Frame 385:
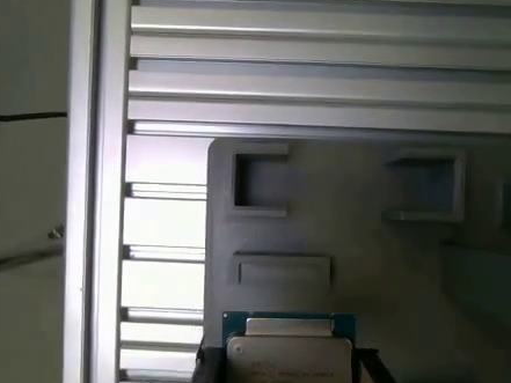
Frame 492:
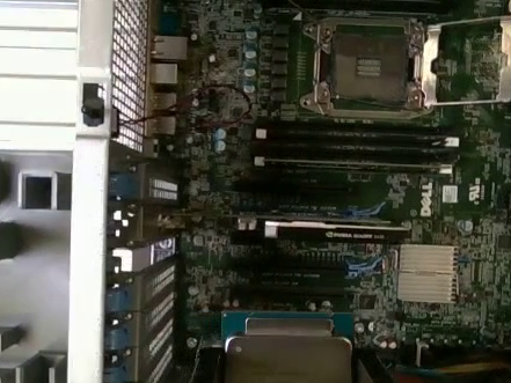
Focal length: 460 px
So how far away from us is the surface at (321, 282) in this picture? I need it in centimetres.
35.7 centimeters

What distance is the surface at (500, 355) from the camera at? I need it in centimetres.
34.5 centimeters

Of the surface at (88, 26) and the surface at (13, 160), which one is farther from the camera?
the surface at (13, 160)

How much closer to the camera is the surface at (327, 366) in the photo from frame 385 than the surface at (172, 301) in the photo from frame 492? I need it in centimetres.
19.3 centimeters

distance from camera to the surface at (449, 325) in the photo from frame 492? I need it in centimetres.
35.6 centimeters

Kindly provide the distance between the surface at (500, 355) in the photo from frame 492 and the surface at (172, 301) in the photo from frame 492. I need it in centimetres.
25.6 centimeters

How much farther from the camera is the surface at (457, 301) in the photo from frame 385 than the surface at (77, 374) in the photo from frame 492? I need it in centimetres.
6.7 centimeters

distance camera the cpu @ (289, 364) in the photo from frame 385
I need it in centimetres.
14.8 centimeters

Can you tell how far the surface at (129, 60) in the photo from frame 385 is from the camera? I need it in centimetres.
29.4 centimeters

